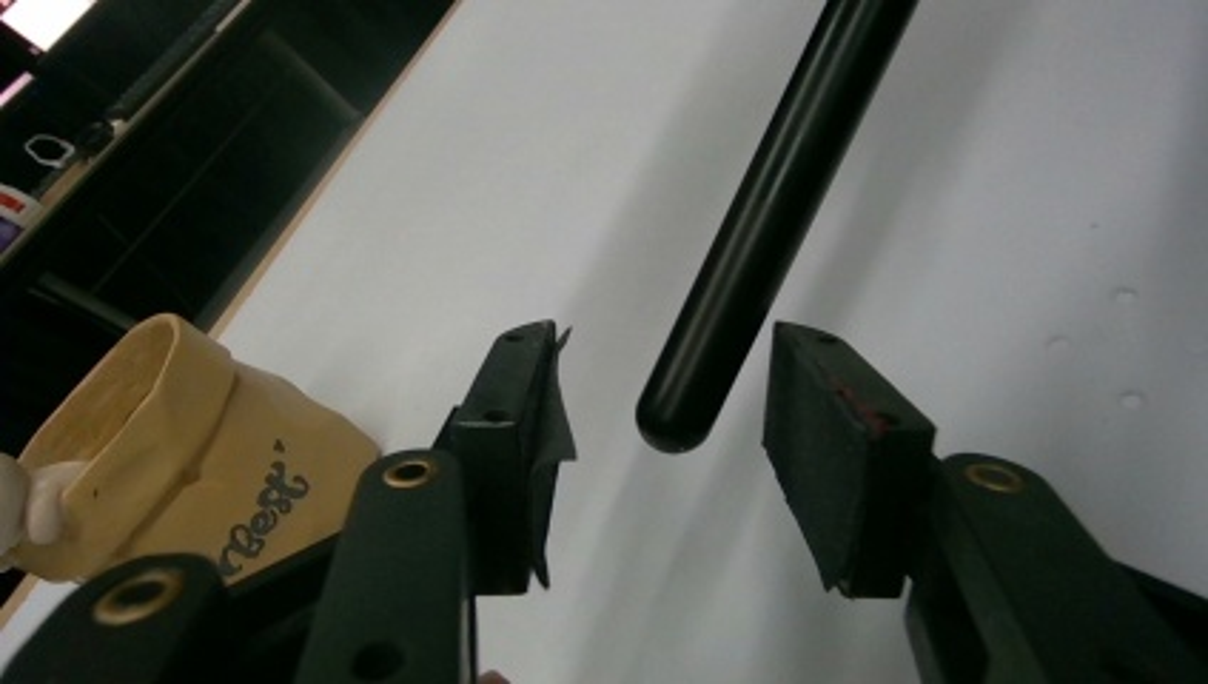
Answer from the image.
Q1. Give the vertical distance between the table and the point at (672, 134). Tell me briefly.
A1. It's 0.0 centimeters up.

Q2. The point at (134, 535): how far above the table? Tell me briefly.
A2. It's 5.9 centimeters up.

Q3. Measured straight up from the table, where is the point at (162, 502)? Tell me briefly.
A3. Its height is 5.8 centimeters.

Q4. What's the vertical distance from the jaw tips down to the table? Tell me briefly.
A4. I'd estimate 4.3 centimeters.

